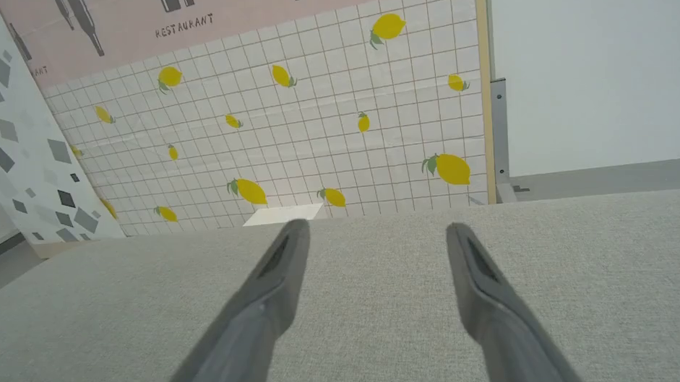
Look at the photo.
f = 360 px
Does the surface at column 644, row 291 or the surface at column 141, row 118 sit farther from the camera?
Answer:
That would be the surface at column 141, row 118.
